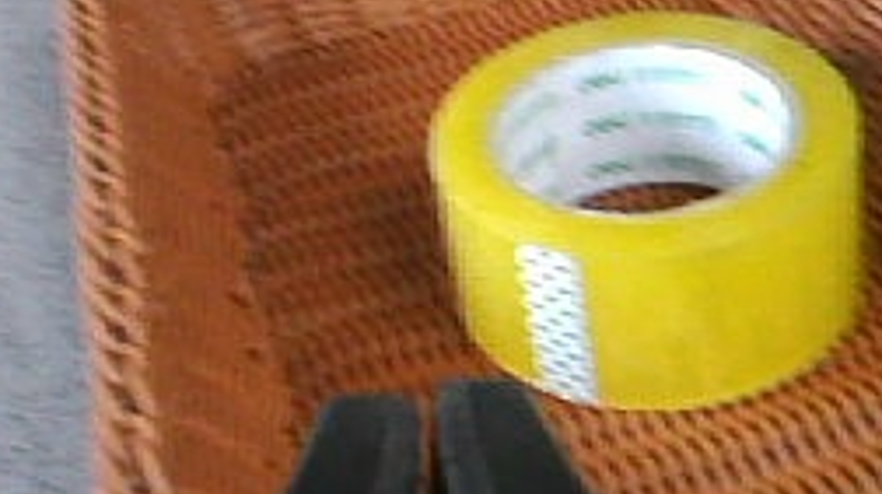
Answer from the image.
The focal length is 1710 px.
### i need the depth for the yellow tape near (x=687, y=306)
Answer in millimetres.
406 mm

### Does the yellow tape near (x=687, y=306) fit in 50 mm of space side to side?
no

